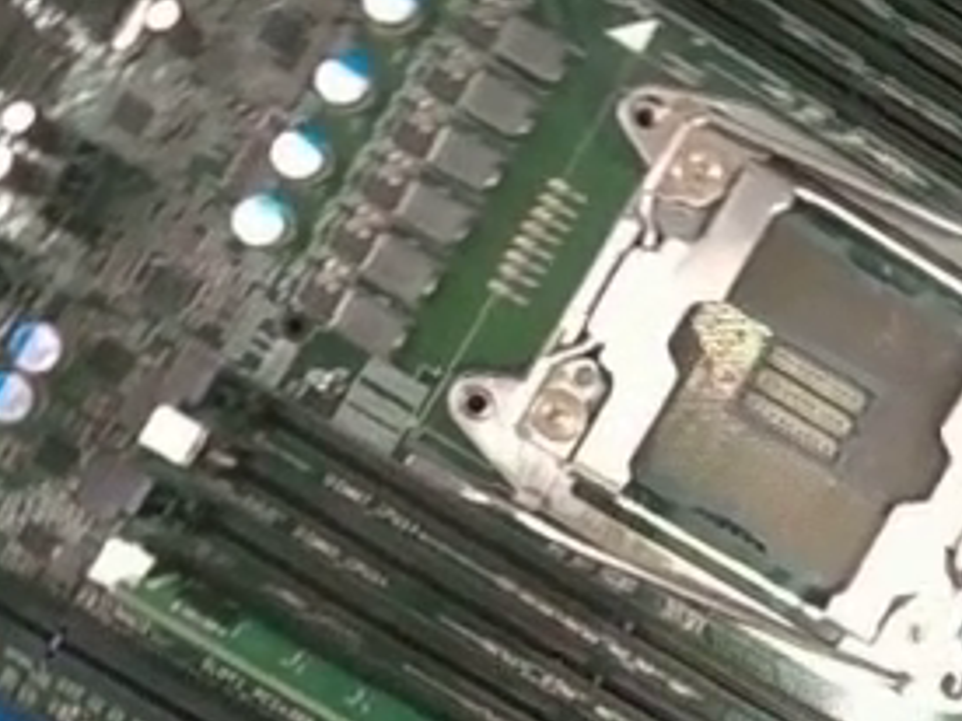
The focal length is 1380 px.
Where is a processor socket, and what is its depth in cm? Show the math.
Location: (809, 393)
Edges: (702, 596), (895, 195)
Apparent size = √((895 - 702)² + (596 - 195)²) = 445 px
True size ≈ 7.5 cm
Distance = focal length × true size / apparent size = 1380 × 7.5 / 445 = 23.3 cm
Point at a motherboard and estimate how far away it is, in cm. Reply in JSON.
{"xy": [606, 302], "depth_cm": 22.6}
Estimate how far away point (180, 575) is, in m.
0.220
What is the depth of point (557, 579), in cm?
22.7
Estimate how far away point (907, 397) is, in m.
0.231
